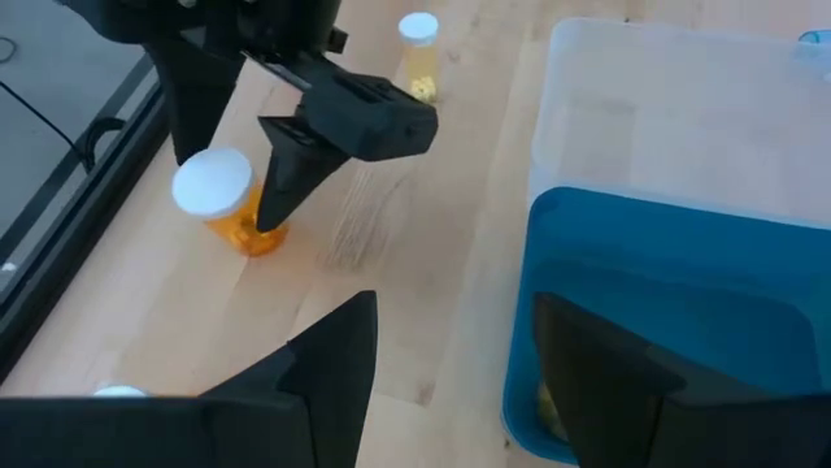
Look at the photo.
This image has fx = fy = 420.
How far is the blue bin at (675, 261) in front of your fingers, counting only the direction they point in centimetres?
12.9 cm

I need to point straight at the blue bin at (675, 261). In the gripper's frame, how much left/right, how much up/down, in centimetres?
14.0 cm to the right, then 4.2 cm down

